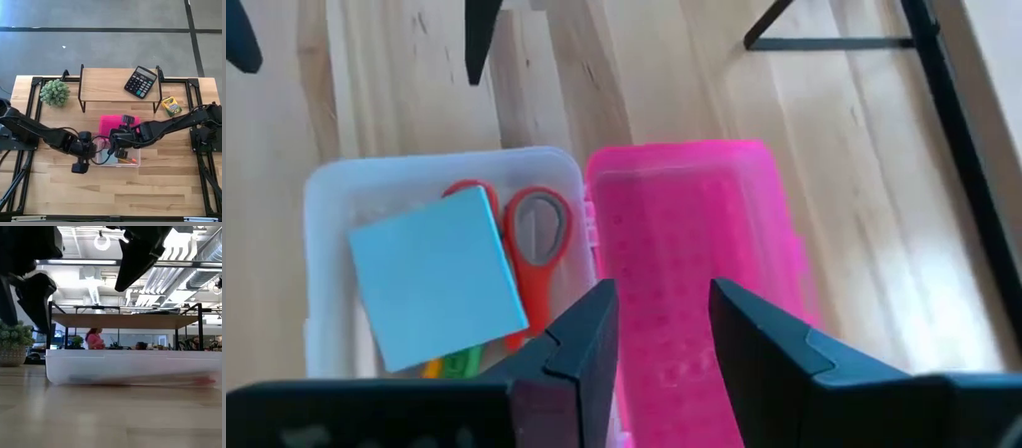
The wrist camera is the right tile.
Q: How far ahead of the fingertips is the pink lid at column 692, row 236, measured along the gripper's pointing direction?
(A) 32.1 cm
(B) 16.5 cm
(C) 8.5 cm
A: B
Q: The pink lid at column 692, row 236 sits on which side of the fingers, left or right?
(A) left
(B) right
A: B
